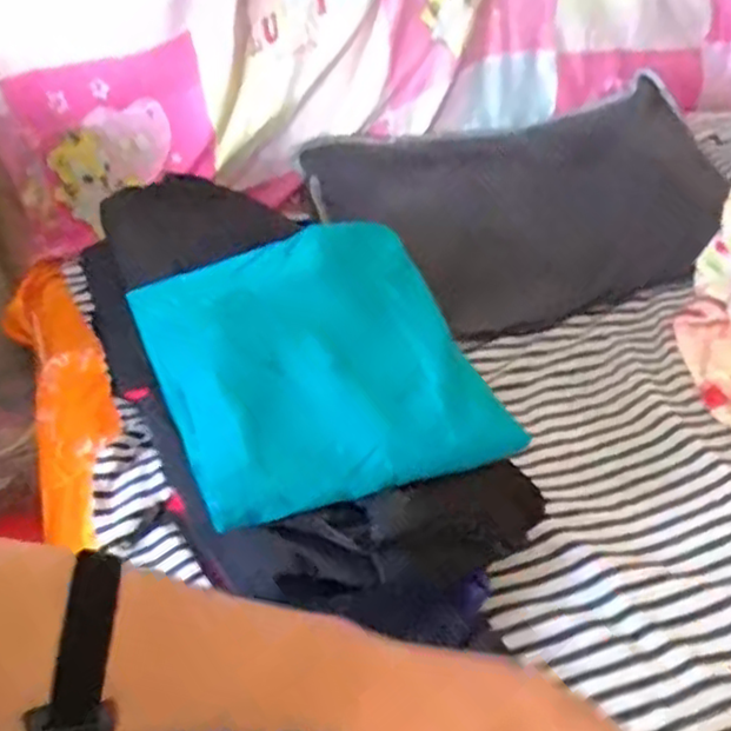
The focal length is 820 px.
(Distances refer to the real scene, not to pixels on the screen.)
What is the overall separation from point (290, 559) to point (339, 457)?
0.088 meters

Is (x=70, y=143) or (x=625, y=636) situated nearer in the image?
(x=625, y=636)

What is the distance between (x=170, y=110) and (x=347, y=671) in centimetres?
88.9

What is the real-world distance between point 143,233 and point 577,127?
25.87 inches

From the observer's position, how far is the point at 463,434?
0.667 metres

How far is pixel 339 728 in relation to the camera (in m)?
0.369

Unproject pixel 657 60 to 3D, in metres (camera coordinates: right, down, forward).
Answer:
(0.484, -0.507, 1.407)

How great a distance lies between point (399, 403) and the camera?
678 mm

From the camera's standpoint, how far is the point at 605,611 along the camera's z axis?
2.314ft

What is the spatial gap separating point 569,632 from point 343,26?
2.773ft

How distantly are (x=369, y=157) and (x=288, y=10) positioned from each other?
21.9 centimetres

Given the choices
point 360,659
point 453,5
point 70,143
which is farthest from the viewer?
point 453,5

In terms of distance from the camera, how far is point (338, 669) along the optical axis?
0.366 m

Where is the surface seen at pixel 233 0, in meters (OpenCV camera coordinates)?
(-0.169, -0.467, 1.051)

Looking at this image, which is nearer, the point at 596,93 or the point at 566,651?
the point at 566,651

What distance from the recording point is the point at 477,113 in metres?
1.292

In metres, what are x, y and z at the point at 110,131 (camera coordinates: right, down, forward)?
(-0.336, -0.308, 1.067)

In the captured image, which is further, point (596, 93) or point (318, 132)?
point (596, 93)

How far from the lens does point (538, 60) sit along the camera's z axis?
1.287 metres

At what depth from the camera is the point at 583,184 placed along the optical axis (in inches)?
46.64

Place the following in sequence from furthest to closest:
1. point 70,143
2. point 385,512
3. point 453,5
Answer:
point 453,5 → point 70,143 → point 385,512

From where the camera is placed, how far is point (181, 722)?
0.346 meters

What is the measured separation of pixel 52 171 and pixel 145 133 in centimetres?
13.6
